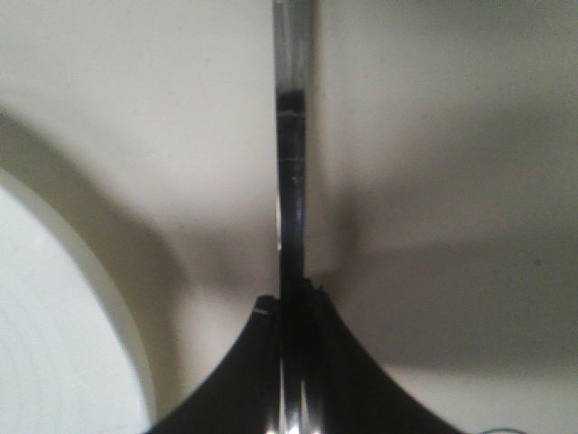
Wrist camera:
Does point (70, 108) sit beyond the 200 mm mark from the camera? No
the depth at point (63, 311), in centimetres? 13 cm
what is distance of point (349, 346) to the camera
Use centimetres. 9 cm
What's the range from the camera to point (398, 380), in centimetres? 13 cm
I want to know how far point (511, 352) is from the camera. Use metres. 0.12 m
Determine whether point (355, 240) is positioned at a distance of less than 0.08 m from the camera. No
